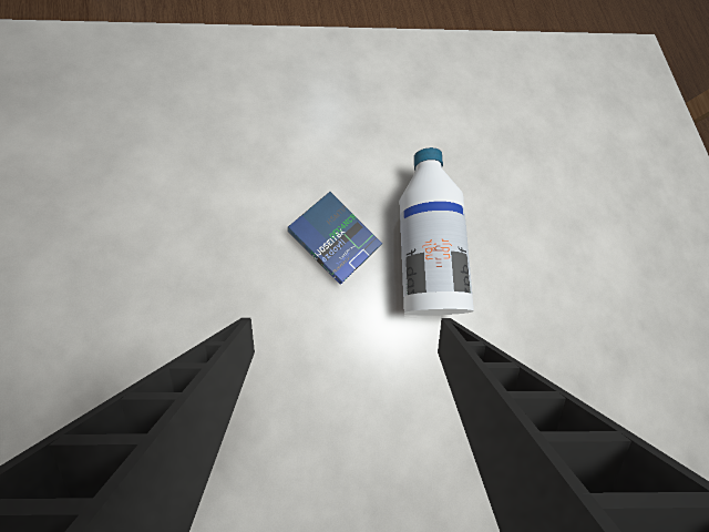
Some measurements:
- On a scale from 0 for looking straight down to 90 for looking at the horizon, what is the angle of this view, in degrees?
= 17
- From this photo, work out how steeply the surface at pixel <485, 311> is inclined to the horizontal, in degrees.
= 0
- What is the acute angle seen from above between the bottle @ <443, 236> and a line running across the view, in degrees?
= 90
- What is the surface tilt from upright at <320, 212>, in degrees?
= 90
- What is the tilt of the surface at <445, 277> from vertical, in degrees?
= 81
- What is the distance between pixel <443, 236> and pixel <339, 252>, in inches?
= 4
